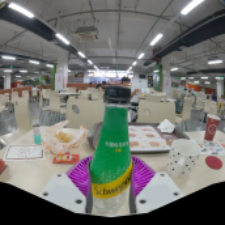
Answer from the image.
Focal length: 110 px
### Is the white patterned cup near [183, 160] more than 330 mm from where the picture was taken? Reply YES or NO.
NO

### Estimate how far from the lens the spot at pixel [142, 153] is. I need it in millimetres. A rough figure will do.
361

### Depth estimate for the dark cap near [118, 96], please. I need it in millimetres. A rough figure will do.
93

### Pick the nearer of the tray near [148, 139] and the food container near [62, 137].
food container

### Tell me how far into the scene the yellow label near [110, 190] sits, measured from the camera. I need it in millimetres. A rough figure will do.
94

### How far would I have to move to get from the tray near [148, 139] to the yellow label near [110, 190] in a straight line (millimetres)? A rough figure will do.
393

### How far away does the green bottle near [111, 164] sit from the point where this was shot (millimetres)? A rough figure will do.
94

